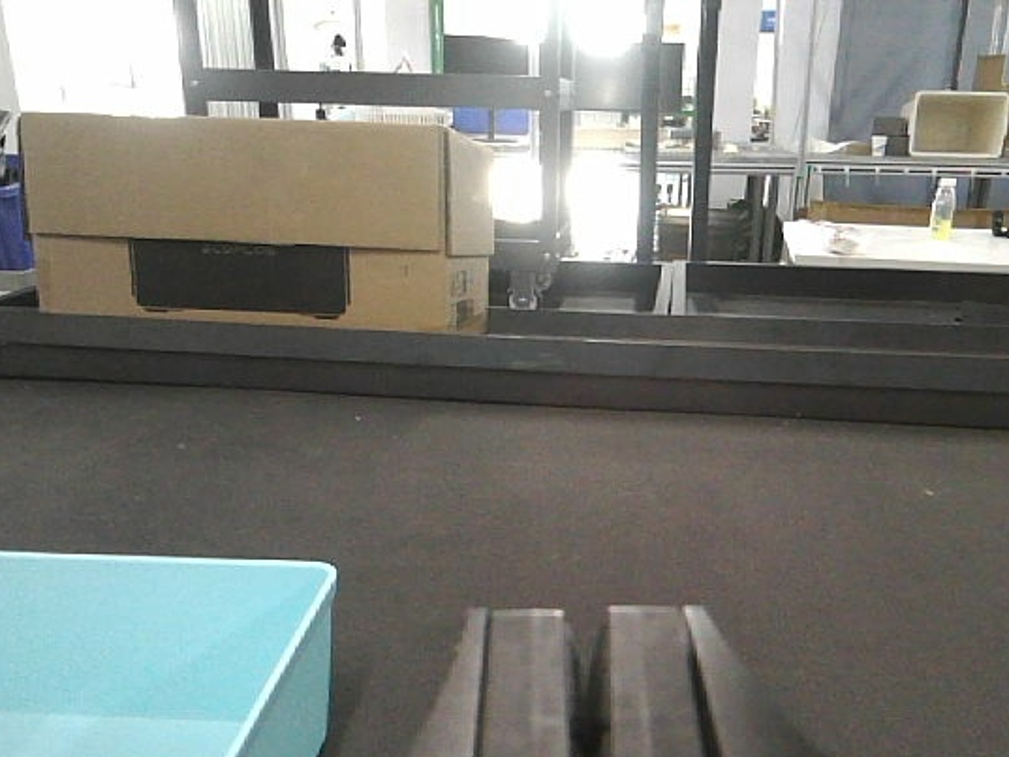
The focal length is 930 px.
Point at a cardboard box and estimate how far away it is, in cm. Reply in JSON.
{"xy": [228, 220], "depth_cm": 101.4}
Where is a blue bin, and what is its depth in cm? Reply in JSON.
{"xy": [156, 686], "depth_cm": 52.5}
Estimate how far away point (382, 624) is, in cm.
62.5
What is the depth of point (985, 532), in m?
0.760
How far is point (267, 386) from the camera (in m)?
1.046
